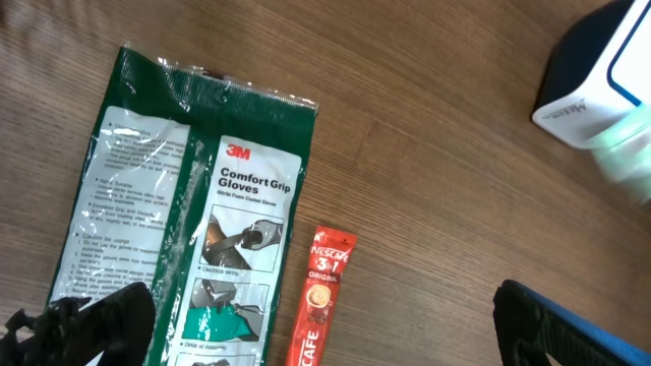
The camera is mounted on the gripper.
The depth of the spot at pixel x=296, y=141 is 24.8 cm.
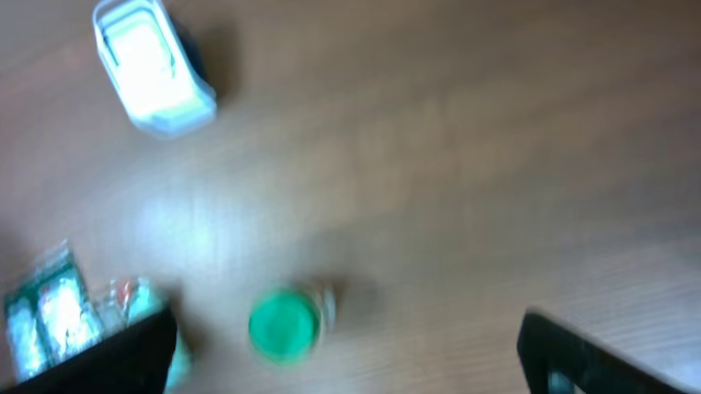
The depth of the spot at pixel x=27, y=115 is 53.5 cm.
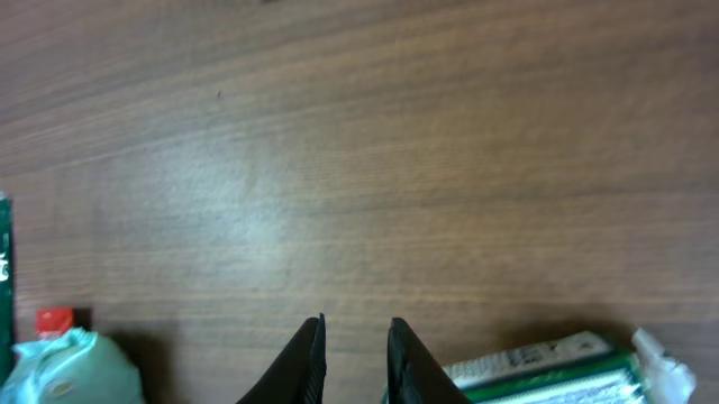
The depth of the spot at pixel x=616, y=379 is 11.1 cm.
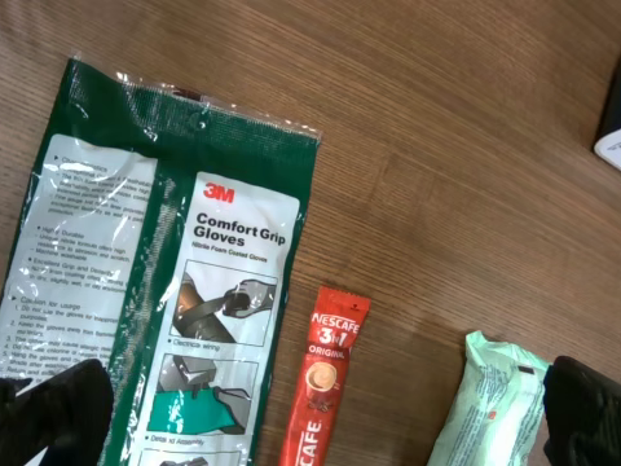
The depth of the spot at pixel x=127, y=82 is 22.7 cm.
